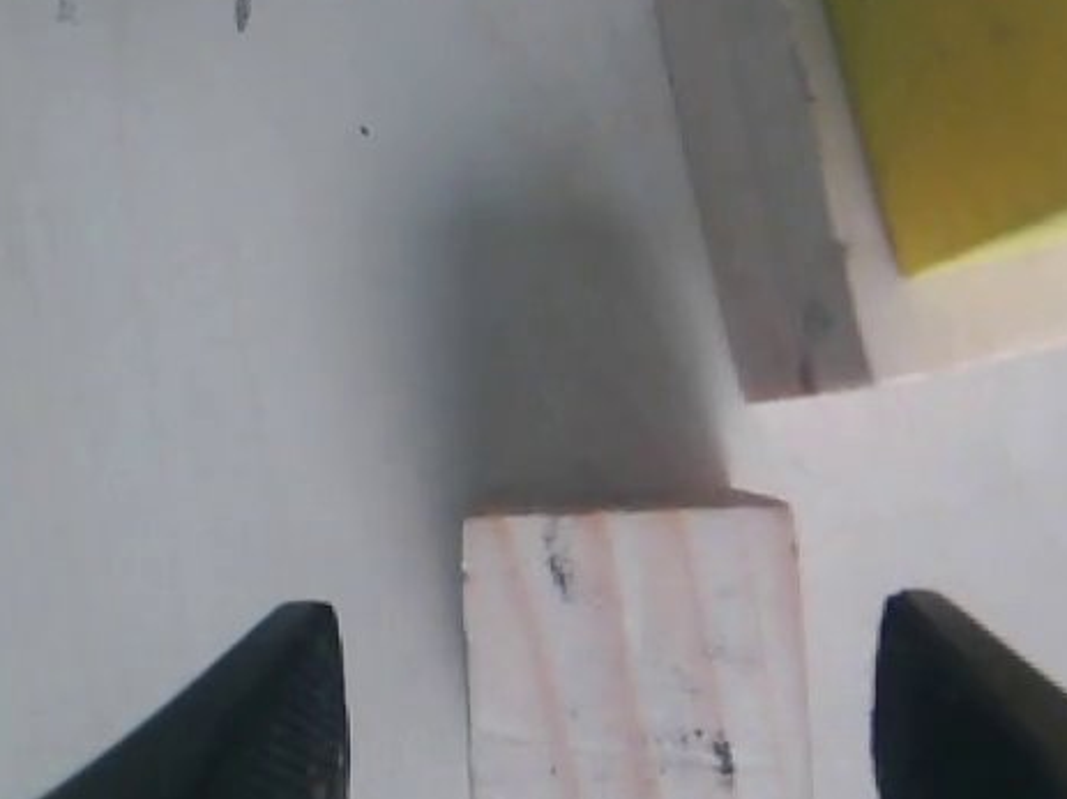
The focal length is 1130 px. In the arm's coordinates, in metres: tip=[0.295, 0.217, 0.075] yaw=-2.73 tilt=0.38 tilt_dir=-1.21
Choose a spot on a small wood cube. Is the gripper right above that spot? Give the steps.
Small wood cube: at (639, 733)
Where the gripper would land: (599, 616)
Error right in the picture ≈ 0.006 m
Error up in the picture ≈ -0.016 m
Picture right, in the arm's axes = (cos(yaw), sin(yaw)) = (cos(-2.73), sin(-2.73)) = (-0.916, -0.400)
Picture up, in the arm's axes = (-sin(yaw), cos(yaw)) = (0.400, -0.916)
Move = error right * picture right + error up * picture up = 0.006 * (-0.916, -0.400) + (-0.016) * (0.400, -0.916) = (-0.012, 0.012) m
New position = tip + move = (0.295, 0.217) + (-0.012, 0.012) = (0.283, 0.229) m
Distance to move = sqrt((-0.012)^2 + 0.012^2) = 0.017 m
Lined up (within 0.02 m)? 0.017 < 0.02, so yes
